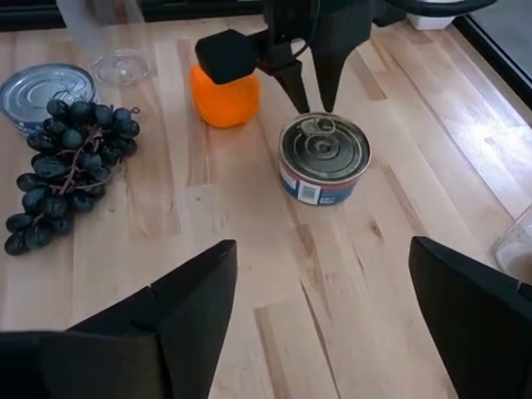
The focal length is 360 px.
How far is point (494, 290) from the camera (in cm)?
7.1
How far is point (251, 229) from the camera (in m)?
0.324
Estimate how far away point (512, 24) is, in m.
2.256
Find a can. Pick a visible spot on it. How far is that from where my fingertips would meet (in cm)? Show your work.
Where the fingertips would meet: at (332, 257), depth ≈ 10.9 cm
Can: at (325, 159), depth ≈ 31.7 cm
Forward = object depth - fingertip depth = 31.7 - 10.9 = 20.8 cm
Right of the fingertips ≈ 1.4 cm
Down from the fingertips ≈ -5.1 cm
Straight-line distance = √(forward² + right² + down²) = √(20.8² + 1.4² + (-5.1)²) = 21.5 cm
